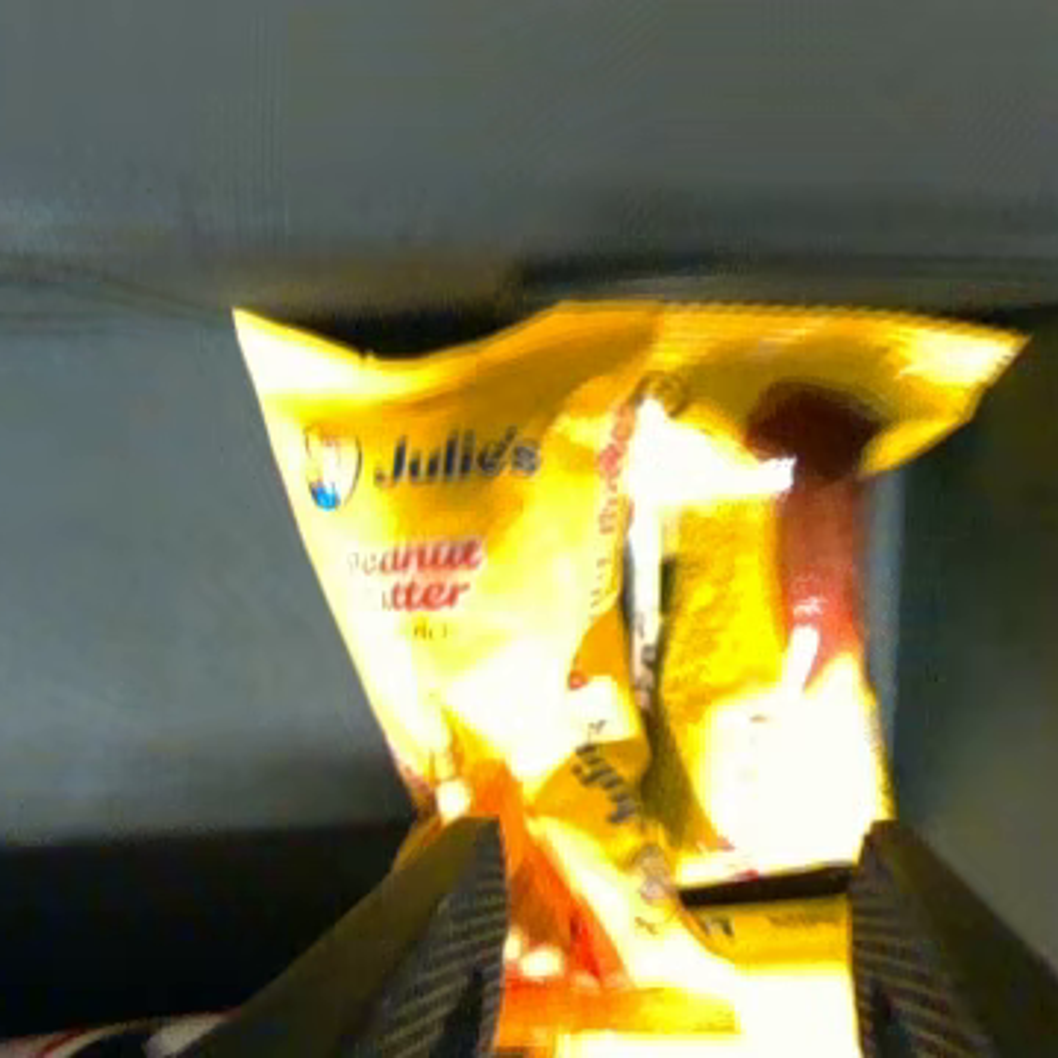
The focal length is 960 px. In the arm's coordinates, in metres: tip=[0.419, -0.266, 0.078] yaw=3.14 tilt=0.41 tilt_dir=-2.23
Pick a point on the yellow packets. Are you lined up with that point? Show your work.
Yellow packets: at (486, 559)
Where the gripper would land: (585, 723)
Offset right in the picture ≈ -0.014 m
Offset up in the picture ≈ 0.025 m
Picture right, in the arm's axes = (cos(yaw), sin(yaw)) = (cos(3.14), sin(3.14)) = (-1.000, 0.002)
Picture up, in the arm's axes = (-sin(yaw), cos(yaw)) = (-0.002, -1.000)
Move = offset right × picture right + offset up × picture up = -0.014 × (-1.000, 0.002) + 0.025 × (-0.002, -1.000) = (0.014, -0.025) m
New position = tip + move = (0.419, -0.266) + (0.014, -0.025) = (0.433, -0.291) m
Distance to move = √(0.014² + (-0.025)²) = 0.029 m
Lined up (within 0.02 m)? 0.029 ≥ 0.02, so no
